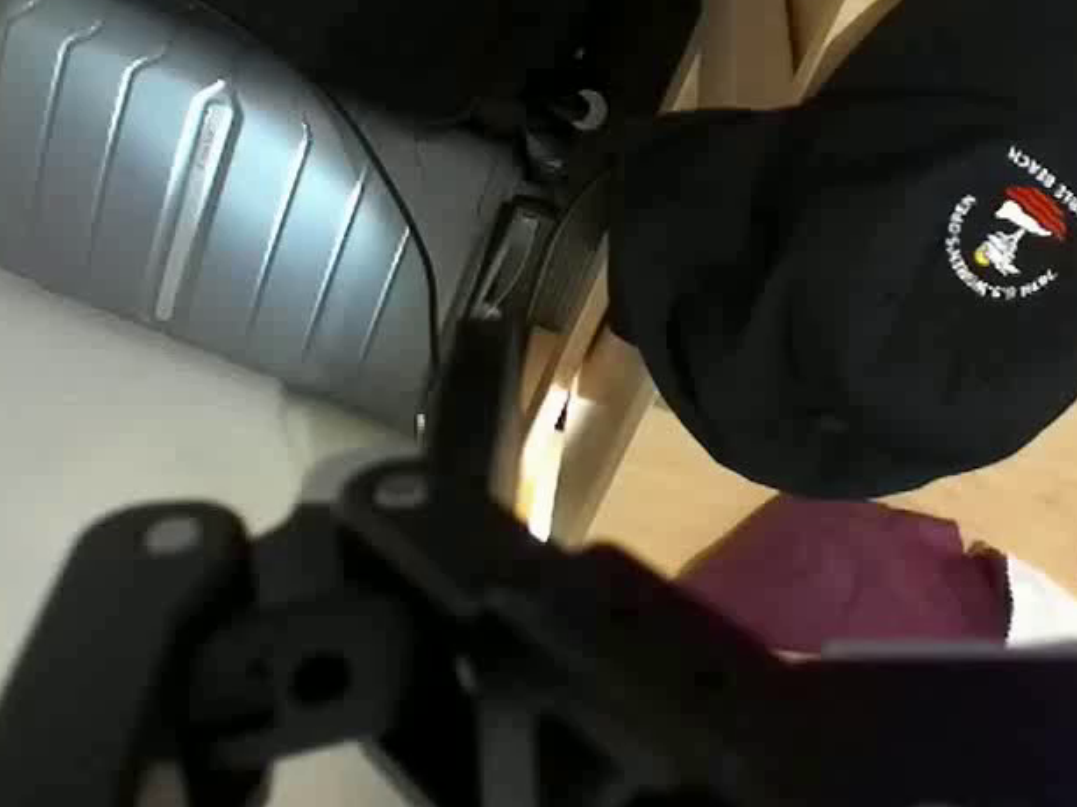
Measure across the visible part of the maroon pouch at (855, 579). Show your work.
Actual span ≈ 16.3 cm
Opposite edges: (689, 567), (1009, 591)
Span in the image = √((1009 − 689)² + (591 − 567)²) = 321 px
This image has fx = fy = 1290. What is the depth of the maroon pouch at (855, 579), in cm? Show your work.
Distance = focal length × actual span ÷ span in the image = 1290 × 16.3 ÷ 321 = 65.5 cm
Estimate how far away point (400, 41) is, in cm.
111.5
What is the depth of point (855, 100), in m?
0.51
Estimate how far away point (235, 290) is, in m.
1.27
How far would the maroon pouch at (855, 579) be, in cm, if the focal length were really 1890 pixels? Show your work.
Distance = focal length × actual span ÷ span in the image = 1890 × 16.3 ÷ 321 = 96.0 cm
